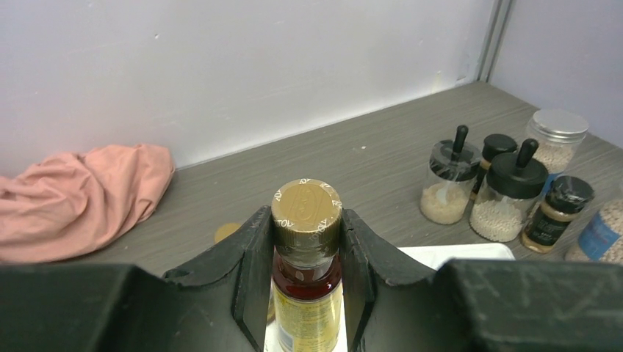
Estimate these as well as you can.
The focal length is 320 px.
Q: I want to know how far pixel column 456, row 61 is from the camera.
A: Around 29.8 inches.
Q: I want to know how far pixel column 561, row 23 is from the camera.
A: Around 24.1 inches.
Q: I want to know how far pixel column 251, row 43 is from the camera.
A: Around 21.8 inches.
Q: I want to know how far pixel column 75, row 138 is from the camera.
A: Around 20.8 inches.
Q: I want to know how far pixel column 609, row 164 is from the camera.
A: Around 20.7 inches.
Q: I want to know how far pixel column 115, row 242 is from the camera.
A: Around 19.2 inches.
